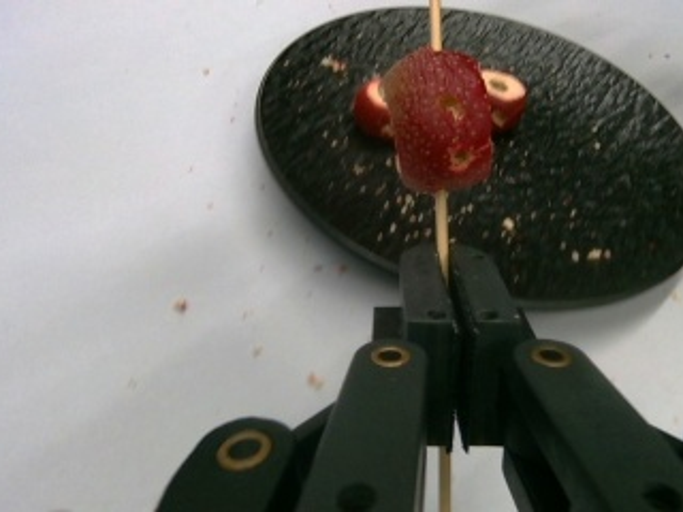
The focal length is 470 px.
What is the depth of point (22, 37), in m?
0.242
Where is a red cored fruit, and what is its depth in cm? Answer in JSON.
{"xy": [434, 90], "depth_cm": 7.7}
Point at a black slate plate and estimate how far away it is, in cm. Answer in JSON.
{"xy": [585, 214], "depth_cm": 20.3}
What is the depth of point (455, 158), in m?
0.079
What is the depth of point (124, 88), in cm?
22.8
